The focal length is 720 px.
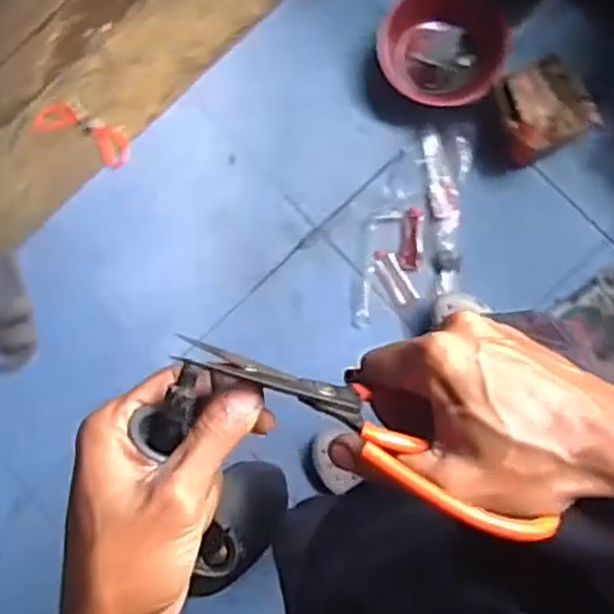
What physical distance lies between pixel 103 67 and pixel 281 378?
1403 millimetres

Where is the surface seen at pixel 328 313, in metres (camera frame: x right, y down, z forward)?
(0.042, 0.010, 1.514)

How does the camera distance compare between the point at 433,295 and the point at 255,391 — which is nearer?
the point at 255,391

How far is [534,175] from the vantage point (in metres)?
1.479

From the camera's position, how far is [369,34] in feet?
4.742

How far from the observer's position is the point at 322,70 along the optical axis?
147.9 centimetres

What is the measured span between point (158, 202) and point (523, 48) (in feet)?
2.678

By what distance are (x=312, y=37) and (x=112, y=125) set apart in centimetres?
46.6

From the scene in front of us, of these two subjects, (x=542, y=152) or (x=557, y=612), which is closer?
(x=557, y=612)

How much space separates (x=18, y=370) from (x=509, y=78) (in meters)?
1.188

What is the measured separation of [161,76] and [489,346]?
4.407 ft

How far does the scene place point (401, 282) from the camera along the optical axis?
4.933 ft

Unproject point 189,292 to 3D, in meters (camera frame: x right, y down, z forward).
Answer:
(-0.250, -0.031, 1.520)

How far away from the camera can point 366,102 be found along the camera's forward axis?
1482mm

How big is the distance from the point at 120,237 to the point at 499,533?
1.303 m

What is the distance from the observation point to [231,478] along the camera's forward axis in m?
0.439

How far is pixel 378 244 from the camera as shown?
1.509 m

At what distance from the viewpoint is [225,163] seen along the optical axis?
1519 millimetres

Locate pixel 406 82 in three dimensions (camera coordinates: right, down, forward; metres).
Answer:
(0.204, -0.463, 1.456)

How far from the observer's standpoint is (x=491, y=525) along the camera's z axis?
0.328 metres
